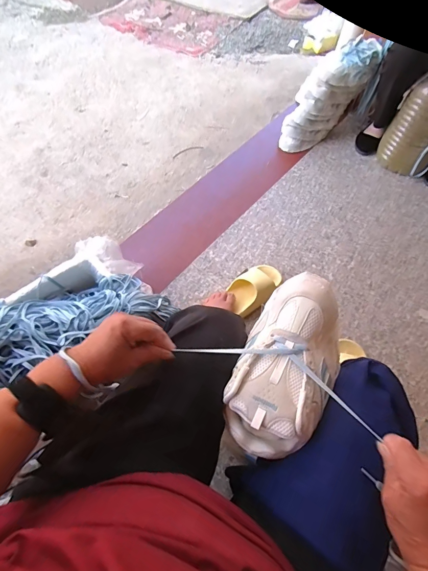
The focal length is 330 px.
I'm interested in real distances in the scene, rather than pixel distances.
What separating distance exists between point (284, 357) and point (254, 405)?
70 mm

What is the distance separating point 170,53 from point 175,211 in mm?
1134

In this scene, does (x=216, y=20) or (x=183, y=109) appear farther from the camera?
(x=216, y=20)

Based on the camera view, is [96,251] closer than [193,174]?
Yes

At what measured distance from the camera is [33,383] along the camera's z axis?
1.118 ft

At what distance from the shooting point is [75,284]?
85.6 centimetres

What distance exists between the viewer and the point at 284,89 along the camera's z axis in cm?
149.8

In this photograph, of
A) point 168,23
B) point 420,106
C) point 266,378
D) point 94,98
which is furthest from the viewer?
point 168,23

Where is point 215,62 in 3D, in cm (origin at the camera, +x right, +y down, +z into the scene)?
(0.9, -112.5, 168.6)

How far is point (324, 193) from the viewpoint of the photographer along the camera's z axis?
1.180 meters

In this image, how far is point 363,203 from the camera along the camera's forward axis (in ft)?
3.816

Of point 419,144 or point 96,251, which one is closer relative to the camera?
point 96,251

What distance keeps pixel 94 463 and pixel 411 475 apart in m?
0.328

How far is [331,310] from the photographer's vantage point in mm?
441

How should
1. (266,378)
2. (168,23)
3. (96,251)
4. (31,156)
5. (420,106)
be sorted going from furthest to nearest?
(168,23) → (31,156) → (420,106) → (96,251) → (266,378)

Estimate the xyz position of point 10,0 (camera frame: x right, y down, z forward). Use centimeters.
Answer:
(-114.6, -160.4, 188.0)

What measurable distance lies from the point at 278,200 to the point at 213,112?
57.0cm

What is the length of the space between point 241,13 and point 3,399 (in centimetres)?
230.9

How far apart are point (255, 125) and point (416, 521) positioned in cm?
136.4

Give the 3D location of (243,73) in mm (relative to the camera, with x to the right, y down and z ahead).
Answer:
(144, -1018, 1605)

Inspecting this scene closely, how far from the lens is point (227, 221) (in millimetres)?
1102

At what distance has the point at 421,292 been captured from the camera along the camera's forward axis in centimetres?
100.8

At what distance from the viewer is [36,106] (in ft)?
4.886
